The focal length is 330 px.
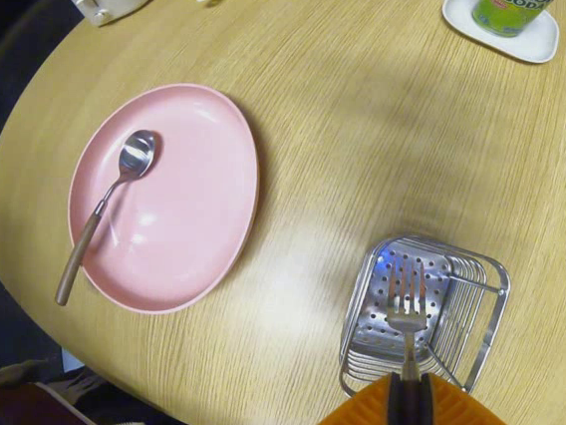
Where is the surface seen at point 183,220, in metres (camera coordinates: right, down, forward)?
(-0.089, 0.006, 0.280)

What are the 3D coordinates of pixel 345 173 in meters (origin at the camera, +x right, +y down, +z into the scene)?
(0.049, -0.037, 0.262)

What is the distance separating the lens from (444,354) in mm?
217

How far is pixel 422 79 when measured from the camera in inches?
10.22

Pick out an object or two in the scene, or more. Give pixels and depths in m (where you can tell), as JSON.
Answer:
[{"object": "wire cutlery holder", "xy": [483, 313]}, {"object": "fork", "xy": [407, 313]}, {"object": "pink plate", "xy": [194, 204], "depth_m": 0.279}, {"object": "spoon", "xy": [137, 154]}, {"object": "round wooden table", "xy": [364, 124], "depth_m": 0.264}]

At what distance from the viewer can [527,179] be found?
0.750ft

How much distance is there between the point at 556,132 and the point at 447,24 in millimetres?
175

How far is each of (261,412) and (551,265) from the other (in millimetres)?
313

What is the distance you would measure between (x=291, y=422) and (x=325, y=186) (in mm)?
243

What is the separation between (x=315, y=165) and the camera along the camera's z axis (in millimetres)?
267

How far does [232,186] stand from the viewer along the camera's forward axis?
269mm

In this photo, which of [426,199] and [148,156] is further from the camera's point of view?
[148,156]

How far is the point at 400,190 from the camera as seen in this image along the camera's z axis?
25.2cm

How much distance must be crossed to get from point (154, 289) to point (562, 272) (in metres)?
0.37

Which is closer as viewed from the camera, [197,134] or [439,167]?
[439,167]

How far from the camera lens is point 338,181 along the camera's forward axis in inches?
10.32

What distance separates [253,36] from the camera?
0.30 m
